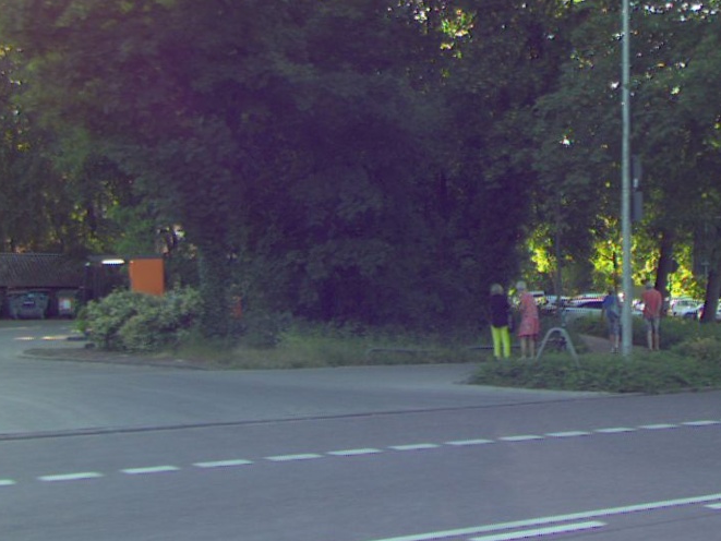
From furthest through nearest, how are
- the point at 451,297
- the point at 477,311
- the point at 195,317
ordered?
1. the point at 451,297
2. the point at 477,311
3. the point at 195,317

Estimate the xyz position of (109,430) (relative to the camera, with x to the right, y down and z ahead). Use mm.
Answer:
(-2614, 1599, 11225)

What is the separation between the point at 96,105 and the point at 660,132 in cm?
1212

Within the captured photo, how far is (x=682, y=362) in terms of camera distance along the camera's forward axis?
1742 centimetres

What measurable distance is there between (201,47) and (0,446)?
12.9 metres

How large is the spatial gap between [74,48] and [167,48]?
205 centimetres

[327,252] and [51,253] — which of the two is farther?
[51,253]

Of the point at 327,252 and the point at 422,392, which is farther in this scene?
the point at 327,252

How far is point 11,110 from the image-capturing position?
51.2m

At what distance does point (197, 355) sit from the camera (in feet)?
66.8

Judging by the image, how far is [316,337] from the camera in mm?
21506

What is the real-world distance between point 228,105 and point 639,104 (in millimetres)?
9378

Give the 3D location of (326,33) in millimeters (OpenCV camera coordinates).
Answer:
(-723, -4837, 22755)

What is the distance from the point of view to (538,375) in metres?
16.7

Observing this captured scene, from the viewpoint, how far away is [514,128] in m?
22.5

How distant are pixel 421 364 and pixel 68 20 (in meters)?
9.42

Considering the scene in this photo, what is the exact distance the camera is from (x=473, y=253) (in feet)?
99.1

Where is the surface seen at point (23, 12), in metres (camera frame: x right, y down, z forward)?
(-6.46, -4.76, 20.56)

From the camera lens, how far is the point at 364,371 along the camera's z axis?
17.3 metres

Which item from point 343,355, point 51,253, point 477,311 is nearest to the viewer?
point 343,355

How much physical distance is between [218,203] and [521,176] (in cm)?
812

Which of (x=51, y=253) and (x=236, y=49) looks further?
(x=51, y=253)

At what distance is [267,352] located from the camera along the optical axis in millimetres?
20116
